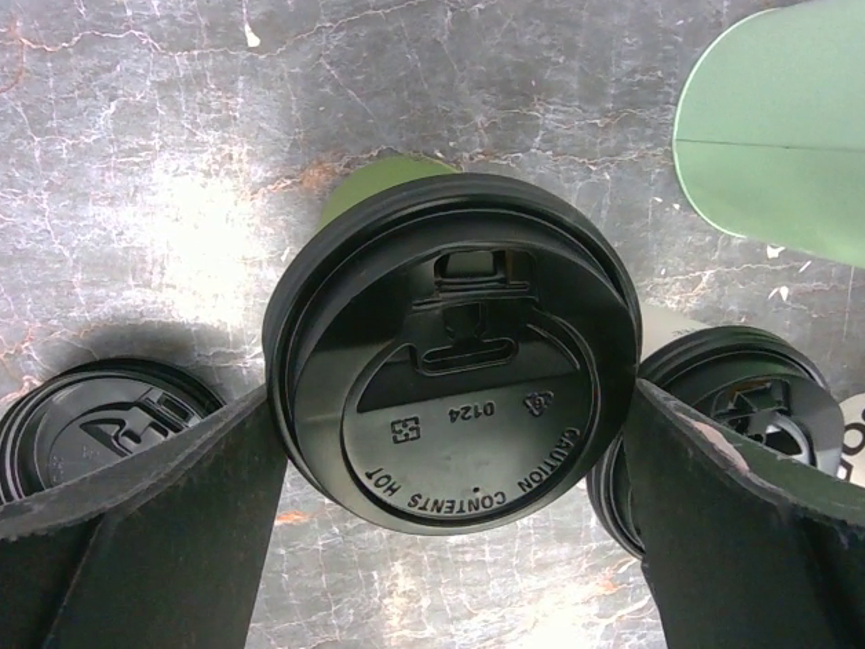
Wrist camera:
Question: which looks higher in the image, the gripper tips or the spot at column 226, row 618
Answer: the gripper tips

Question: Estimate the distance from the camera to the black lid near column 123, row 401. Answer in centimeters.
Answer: roughly 23.9 cm

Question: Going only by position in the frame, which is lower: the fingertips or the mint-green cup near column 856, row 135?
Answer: the fingertips

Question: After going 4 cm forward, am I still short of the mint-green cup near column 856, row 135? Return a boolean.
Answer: true

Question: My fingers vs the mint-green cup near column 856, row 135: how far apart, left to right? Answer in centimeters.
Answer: right by 12.4 cm

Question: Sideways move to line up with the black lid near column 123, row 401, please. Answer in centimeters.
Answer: left by 13.5 cm

